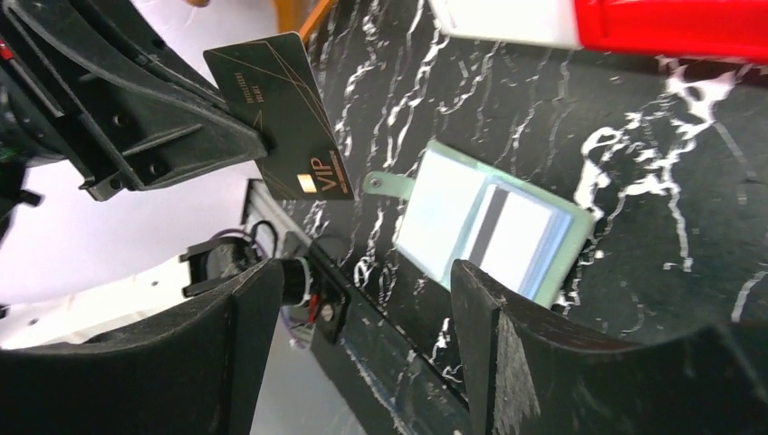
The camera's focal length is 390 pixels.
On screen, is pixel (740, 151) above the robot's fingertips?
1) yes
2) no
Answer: 1
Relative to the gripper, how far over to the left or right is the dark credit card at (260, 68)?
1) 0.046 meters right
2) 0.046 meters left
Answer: 2
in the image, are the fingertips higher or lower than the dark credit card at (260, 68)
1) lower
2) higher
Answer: 1
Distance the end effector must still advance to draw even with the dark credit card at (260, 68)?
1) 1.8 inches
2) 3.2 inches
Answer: 2
